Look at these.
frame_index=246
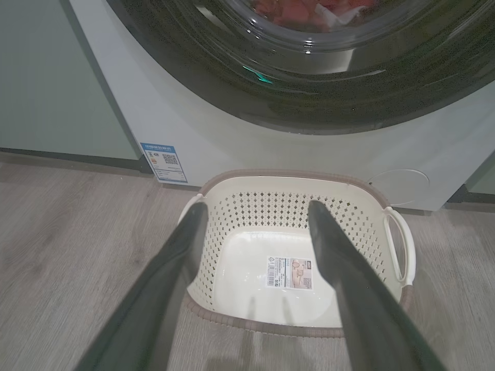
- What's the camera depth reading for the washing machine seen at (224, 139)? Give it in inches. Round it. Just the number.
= 18
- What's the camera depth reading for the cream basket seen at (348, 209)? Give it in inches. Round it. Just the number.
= 17
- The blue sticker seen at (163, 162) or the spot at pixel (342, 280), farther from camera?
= blue sticker seen at (163, 162)
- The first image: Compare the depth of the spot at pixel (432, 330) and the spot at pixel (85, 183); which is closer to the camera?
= spot at pixel (432, 330)
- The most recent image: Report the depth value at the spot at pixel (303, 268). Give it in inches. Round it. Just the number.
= 19
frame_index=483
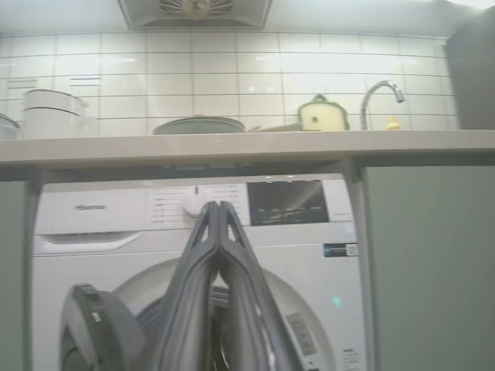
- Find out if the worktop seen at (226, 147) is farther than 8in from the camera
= yes
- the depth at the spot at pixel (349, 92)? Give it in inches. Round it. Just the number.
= 33
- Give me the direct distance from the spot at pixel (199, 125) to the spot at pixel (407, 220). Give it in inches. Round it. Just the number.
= 18
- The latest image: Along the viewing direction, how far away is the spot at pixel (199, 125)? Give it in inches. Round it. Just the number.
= 21
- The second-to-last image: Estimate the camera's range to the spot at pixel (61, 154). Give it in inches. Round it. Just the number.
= 26
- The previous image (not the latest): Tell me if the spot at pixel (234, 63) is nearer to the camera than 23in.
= yes
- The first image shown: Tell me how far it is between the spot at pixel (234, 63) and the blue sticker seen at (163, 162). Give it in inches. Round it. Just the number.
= 12
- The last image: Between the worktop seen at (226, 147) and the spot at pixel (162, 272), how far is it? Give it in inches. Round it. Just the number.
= 10
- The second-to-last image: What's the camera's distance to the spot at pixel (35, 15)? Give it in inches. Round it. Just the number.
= 15
